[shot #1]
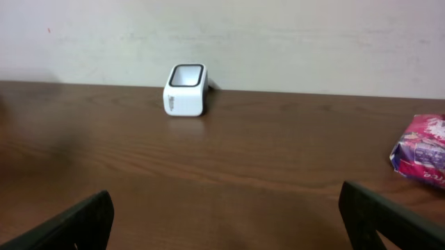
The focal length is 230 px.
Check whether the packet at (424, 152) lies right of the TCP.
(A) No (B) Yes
(B)
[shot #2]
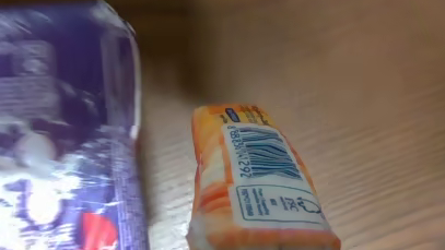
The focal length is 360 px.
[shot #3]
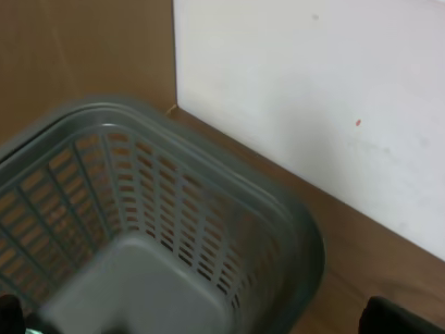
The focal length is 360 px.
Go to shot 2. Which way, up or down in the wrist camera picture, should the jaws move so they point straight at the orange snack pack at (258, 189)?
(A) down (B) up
(B)
